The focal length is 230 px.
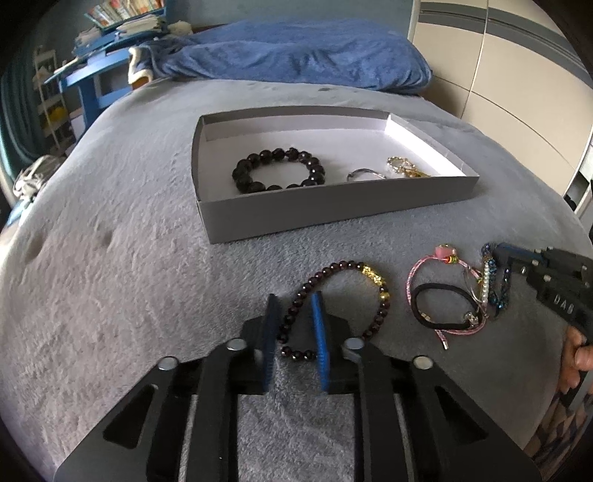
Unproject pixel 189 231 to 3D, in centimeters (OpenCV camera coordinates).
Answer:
(-7.6, -1.0, 15.1)

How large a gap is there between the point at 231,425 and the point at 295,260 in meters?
0.106

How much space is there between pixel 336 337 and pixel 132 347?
0.348 ft

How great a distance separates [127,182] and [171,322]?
0.586ft

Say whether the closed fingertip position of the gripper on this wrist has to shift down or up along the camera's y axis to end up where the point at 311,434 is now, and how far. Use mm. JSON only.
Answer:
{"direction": "down", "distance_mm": 49}

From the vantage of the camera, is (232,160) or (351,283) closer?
(351,283)

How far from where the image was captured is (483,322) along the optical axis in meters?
0.112

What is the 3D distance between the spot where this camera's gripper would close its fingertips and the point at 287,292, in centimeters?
1.1

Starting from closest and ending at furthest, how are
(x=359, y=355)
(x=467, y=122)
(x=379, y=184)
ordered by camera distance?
(x=359, y=355) → (x=379, y=184) → (x=467, y=122)

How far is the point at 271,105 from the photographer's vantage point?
39.8 cm

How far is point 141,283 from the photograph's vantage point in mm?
119

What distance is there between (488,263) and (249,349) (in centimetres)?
19.4

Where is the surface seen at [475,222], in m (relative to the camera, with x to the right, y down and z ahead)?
(0.195, -0.024, 0.191)

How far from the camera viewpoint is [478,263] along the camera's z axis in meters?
0.152

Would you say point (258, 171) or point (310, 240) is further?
point (258, 171)

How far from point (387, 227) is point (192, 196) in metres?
0.164

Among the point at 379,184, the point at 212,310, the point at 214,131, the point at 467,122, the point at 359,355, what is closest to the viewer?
the point at 359,355

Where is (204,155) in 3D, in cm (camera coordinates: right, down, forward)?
(-10.2, -9.8, 22.4)

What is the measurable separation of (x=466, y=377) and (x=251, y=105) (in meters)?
0.502

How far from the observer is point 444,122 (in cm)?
54.5

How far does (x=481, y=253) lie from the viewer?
16.1 centimetres

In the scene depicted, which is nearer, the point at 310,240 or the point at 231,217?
the point at 231,217

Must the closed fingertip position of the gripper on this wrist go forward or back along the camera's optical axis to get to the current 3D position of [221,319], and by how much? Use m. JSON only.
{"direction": "back", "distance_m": 0.019}

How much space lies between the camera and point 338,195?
14.5 cm

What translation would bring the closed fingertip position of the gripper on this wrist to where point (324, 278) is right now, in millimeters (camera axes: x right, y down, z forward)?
(17, -15, 4)

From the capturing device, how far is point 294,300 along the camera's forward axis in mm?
123

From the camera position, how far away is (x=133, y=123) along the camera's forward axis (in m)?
0.319
